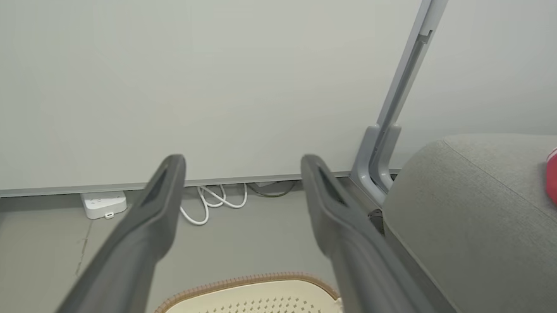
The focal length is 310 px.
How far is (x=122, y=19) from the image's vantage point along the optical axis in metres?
0.524

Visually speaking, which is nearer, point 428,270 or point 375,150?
point 428,270

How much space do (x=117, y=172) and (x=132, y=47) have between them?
293 millimetres

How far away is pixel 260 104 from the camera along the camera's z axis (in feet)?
2.359

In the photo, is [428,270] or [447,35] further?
[447,35]

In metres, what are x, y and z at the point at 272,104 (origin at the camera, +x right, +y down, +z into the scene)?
(-0.016, -0.124, 0.732)

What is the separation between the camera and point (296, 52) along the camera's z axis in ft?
2.232

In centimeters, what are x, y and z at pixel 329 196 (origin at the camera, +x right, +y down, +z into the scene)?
(1.3, 1.0, 8.4)

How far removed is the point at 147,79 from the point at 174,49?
0.081 metres

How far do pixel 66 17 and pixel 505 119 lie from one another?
4.127 ft

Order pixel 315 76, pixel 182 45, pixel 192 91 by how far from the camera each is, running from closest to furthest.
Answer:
pixel 182 45 → pixel 192 91 → pixel 315 76

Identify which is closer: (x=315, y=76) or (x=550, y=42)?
(x=315, y=76)

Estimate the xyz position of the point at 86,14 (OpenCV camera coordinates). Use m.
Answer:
(-0.336, -0.248, 0.499)

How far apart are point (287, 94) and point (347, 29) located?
0.195 meters

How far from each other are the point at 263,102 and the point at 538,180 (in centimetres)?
51.5

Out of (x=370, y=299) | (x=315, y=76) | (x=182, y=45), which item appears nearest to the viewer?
(x=370, y=299)

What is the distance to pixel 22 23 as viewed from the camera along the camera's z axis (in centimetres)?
47.1

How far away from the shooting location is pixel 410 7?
71.8 centimetres

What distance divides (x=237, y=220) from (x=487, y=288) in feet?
1.711

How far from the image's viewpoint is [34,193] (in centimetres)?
64.5

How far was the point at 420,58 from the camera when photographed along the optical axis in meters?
0.808

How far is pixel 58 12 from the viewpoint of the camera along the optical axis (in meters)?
0.483

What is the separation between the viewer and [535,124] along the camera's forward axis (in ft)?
3.753
